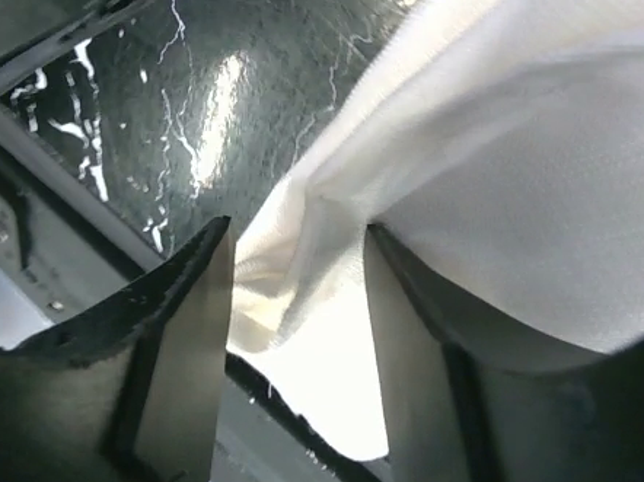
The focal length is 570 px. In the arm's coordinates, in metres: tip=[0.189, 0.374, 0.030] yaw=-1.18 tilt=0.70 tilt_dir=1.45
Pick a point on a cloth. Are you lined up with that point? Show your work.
Cloth: at (551, 133)
Where the gripper would land if lowered vertically: (312, 218)
Gap right in the picture ≈ 0.053 m
Gap up in the picture ≈ 0.040 m
Picture right, in the arm's axes = (cos(yaw), sin(yaw)) = (cos(-1.18), sin(-1.18)) = (0.381, -0.925)
Picture up, in the arm's axes = (-sin(yaw), cos(yaw)) = (0.925, 0.381)
Move = gap right × picture right + gap up × picture up = 0.053 × (0.381, -0.925) + 0.040 × (0.925, 0.381) = (0.057, -0.034) m
Goal = tip + move = (0.189, 0.374) + (0.057, -0.034) = (0.246, 0.340) m
Distance to move = √(0.057² + (-0.034)²) = 0.066 m
Lined up (within 0.02 m)? 0.066 ≥ 0.02, so no
